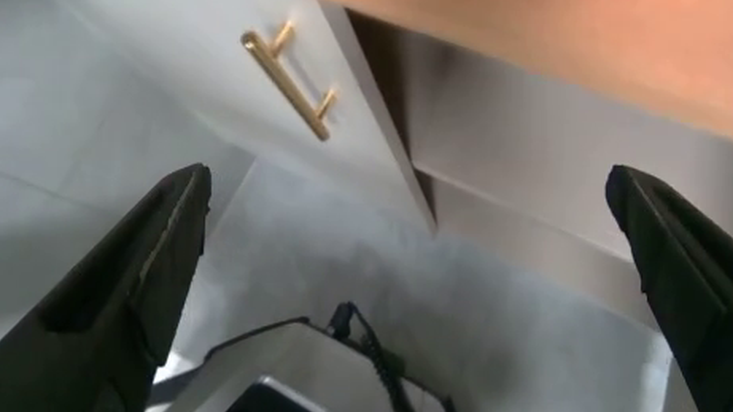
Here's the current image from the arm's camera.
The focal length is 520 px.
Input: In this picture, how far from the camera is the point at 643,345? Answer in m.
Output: 0.783
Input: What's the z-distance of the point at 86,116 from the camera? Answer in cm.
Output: 68.0
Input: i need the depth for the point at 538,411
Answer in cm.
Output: 83.5
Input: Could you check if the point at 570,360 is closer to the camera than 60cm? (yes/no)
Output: no
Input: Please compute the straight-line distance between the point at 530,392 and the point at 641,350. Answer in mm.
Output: 181
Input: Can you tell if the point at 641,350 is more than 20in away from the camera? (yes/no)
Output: yes
